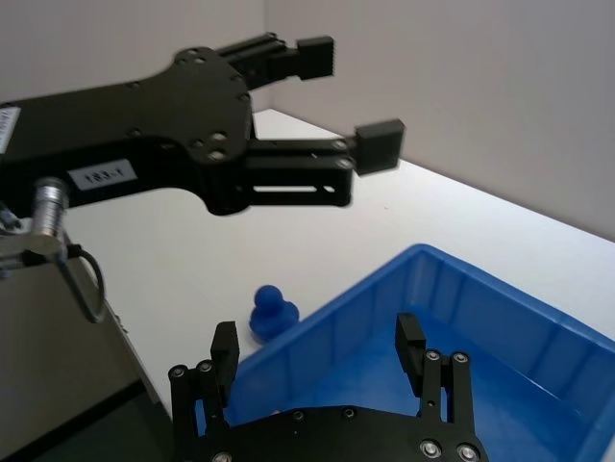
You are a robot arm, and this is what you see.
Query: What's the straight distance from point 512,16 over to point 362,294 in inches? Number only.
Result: 15.2
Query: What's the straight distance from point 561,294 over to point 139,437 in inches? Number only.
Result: 38.0
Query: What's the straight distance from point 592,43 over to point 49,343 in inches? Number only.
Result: 41.9
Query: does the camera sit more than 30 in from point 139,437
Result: yep
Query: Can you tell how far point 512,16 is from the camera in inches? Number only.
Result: 17.3
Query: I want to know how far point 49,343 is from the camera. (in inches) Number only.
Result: 32.5
